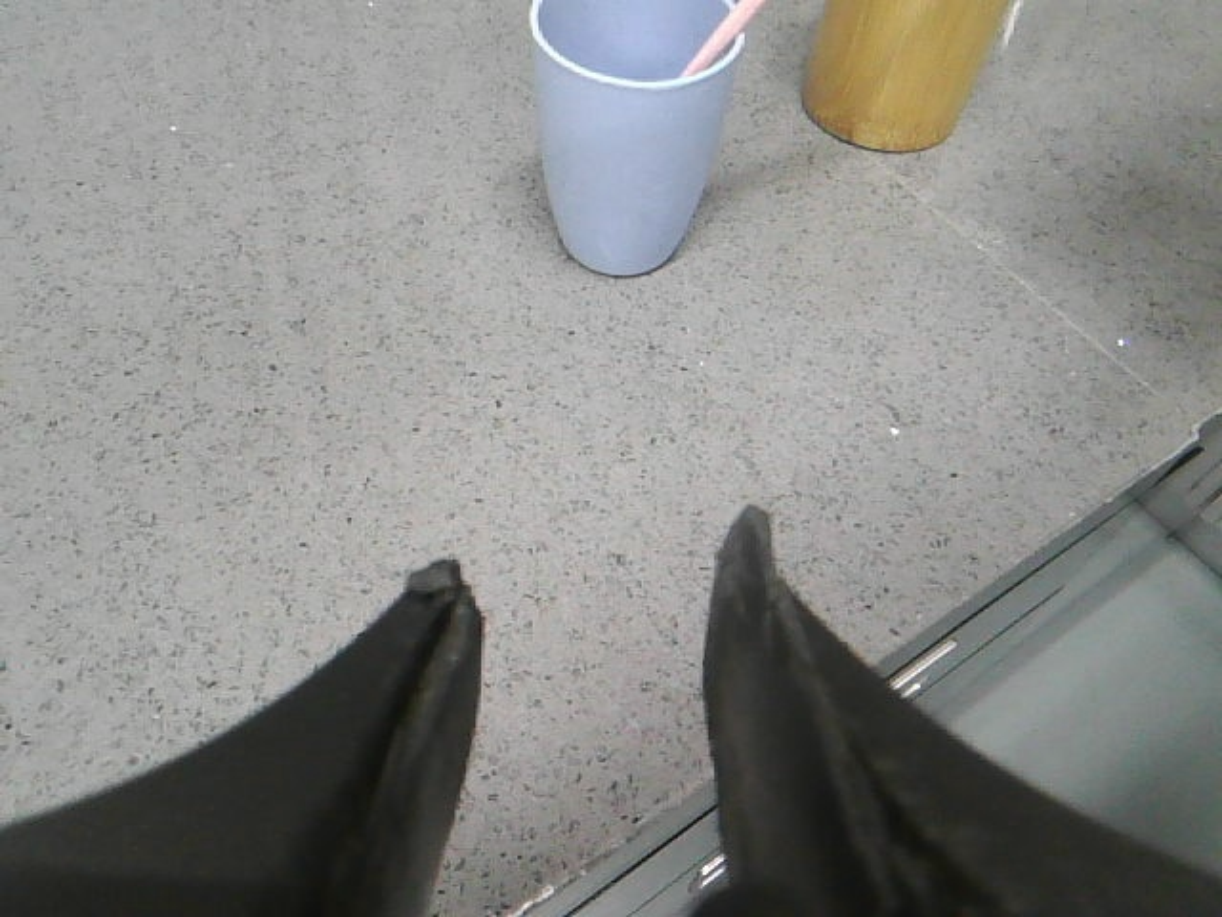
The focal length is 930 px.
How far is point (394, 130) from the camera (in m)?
0.46
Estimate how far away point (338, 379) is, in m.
0.37
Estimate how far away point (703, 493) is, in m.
0.35
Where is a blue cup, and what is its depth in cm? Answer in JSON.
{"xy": [631, 128], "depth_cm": 33.2}
